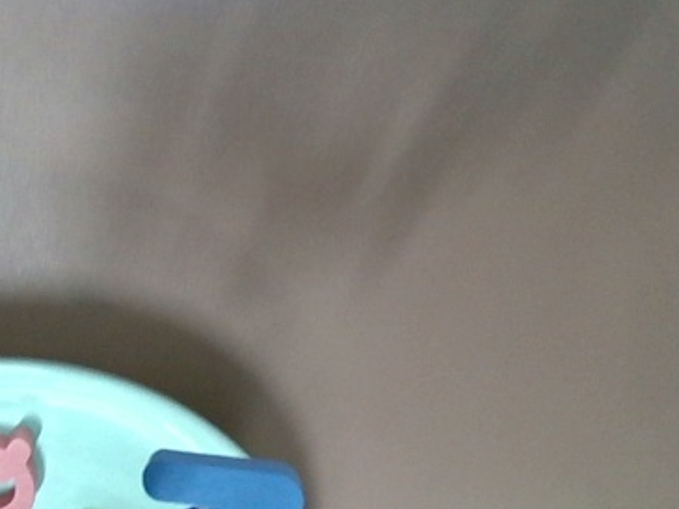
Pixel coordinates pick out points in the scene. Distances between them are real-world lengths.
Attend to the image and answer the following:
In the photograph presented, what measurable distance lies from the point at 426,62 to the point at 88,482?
6.79 inches

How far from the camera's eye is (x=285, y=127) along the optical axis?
0.702 feet

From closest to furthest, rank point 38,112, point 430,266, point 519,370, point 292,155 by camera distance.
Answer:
1. point 38,112
2. point 292,155
3. point 430,266
4. point 519,370

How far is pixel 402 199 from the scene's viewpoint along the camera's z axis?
0.756 feet

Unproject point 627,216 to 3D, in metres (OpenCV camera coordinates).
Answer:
(0.096, -0.012, 0.253)

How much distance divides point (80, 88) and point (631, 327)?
0.670 ft

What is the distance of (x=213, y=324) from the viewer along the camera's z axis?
0.23 metres

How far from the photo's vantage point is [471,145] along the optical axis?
23.0cm

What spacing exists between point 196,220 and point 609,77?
13.4 centimetres

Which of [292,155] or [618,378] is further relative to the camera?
[618,378]

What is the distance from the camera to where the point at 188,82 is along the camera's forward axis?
0.20m

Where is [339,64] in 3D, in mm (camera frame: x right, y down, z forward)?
(-1, -54, 212)

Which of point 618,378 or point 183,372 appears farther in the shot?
point 618,378

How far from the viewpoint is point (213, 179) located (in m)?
0.21

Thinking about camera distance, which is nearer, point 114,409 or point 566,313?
point 114,409

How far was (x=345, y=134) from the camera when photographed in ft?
0.72

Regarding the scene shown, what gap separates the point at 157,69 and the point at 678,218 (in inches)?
7.07

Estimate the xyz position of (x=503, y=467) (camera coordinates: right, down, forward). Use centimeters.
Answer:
(6.3, 8.3, 27.8)

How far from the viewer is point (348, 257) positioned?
23.2 cm

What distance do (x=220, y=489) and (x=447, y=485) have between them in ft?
0.52

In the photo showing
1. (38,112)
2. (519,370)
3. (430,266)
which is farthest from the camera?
(519,370)

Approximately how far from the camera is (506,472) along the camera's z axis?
28.0cm

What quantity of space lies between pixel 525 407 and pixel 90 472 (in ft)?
0.52
